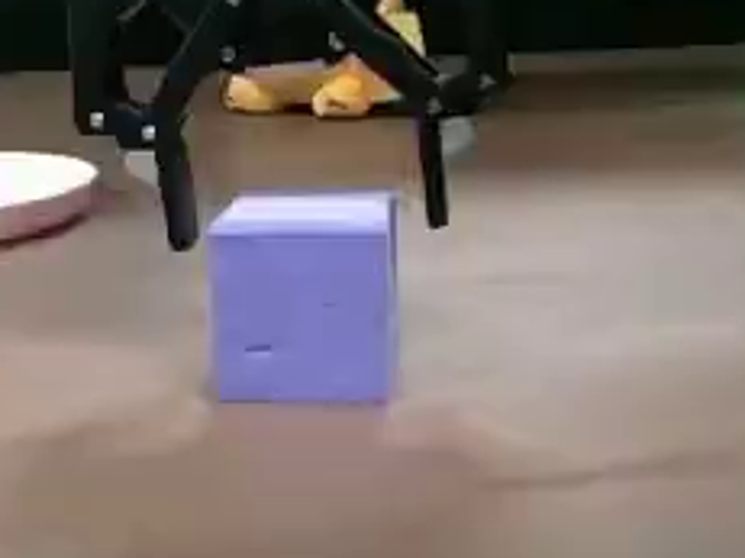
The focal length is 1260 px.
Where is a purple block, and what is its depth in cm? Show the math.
Pixel: (298, 262)
Opposite edges: (214, 298), (395, 298)
Span in pixels = 395 − 214 = 181 px
Actual span ≈ 6.0 cm
Depth = focal length × actual span / span in pixels = 1260 × 6.0 / 181 = 41.8 cm
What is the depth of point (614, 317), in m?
0.507
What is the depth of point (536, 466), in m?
0.369
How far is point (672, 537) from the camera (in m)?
0.324
